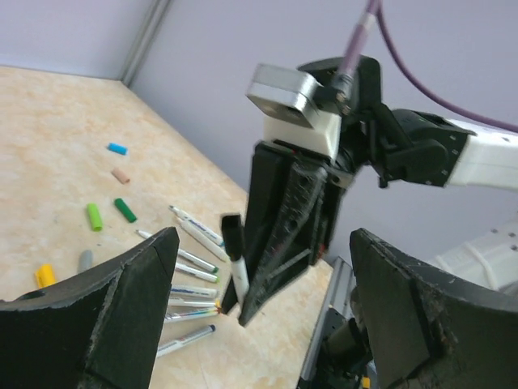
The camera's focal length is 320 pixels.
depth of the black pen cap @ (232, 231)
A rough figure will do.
Roughly 18 centimetres
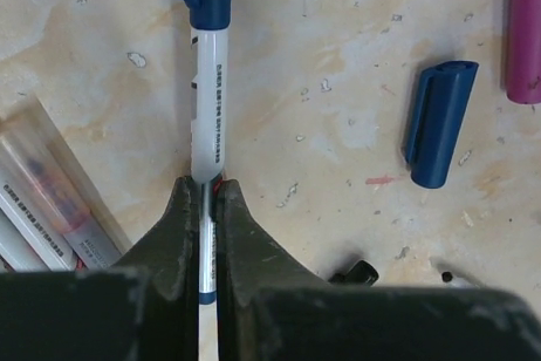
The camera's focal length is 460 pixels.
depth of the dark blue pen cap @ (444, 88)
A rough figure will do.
Roughly 14 centimetres
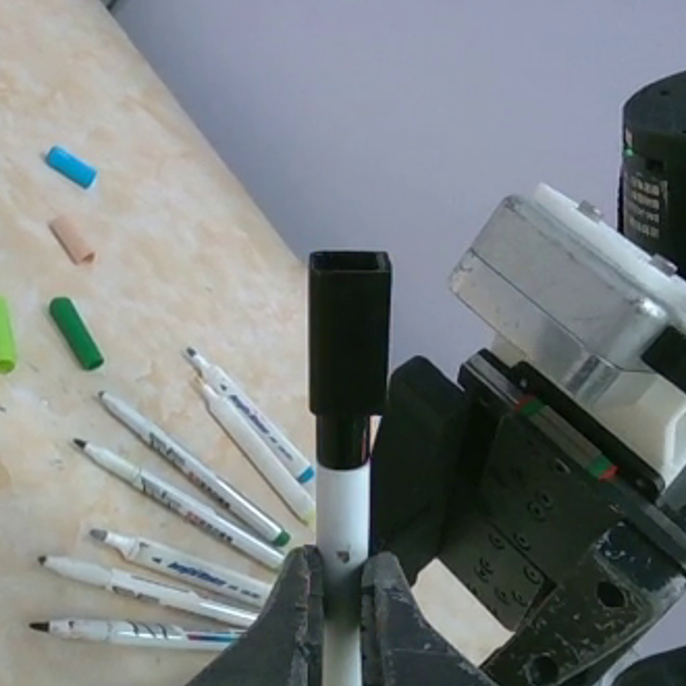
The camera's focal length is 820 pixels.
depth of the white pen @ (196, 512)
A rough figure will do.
Roughly 42 centimetres
